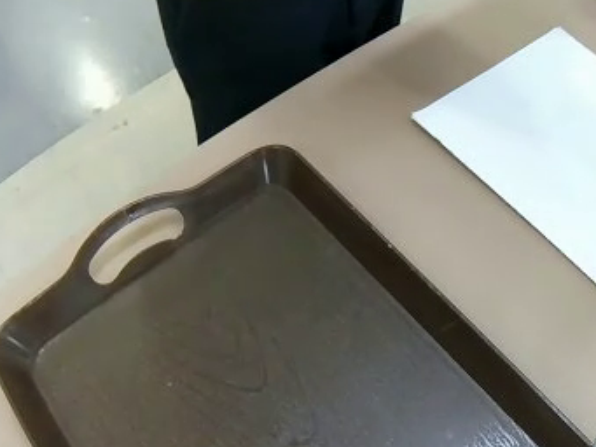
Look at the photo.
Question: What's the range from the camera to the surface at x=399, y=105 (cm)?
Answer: about 55.5 cm

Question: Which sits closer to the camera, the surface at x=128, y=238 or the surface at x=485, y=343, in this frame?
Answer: the surface at x=485, y=343

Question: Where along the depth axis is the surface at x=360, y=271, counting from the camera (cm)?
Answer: about 46.3 cm

